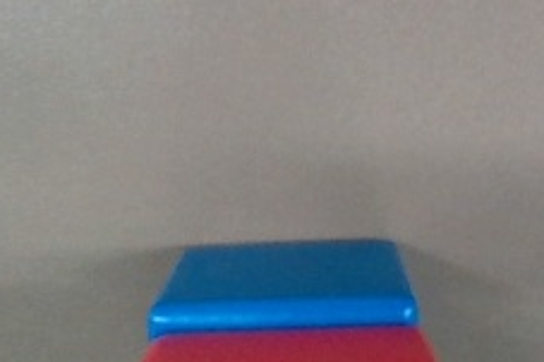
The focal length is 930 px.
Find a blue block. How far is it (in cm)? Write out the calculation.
Pixel: (334, 281)
Endpoints: (164, 292), (408, 280)
Apparent span = √((408 - 164)² + (292 - 280)²) = 244 px
Real span ≈ 4.8 cm
Distance from the camera = focal length · real span / apparent span = 930 · 4.8 / 244 = 18.3 cm
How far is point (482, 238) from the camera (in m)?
0.216
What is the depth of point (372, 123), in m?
0.212
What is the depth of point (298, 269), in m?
0.193
